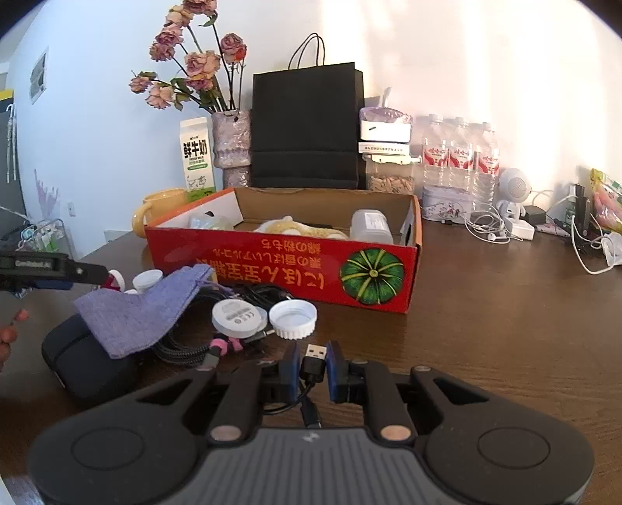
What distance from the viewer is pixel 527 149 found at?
50.3cm

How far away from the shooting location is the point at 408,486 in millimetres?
39

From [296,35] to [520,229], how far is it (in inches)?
27.84

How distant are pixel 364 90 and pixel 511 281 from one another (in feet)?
1.789

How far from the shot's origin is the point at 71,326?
20.8cm

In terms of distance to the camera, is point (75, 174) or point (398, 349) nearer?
point (398, 349)

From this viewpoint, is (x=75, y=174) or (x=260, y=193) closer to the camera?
(x=260, y=193)

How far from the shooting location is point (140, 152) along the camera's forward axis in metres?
0.882

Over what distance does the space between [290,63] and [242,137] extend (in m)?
0.241

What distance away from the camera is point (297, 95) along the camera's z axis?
0.542 m

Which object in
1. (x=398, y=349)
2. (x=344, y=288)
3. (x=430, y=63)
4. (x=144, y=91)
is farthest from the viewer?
(x=144, y=91)

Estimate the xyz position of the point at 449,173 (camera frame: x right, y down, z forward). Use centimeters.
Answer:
(30.8, -24.2, 56.8)

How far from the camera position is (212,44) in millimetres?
609

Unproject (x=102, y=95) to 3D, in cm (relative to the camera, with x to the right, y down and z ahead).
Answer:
(-91.8, -80.8, 80.9)

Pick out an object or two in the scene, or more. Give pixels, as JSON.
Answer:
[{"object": "USB cable", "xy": [313, 359]}]

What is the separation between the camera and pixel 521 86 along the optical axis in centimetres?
43.2

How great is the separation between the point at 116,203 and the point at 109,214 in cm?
9.8

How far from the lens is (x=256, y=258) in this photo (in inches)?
11.46
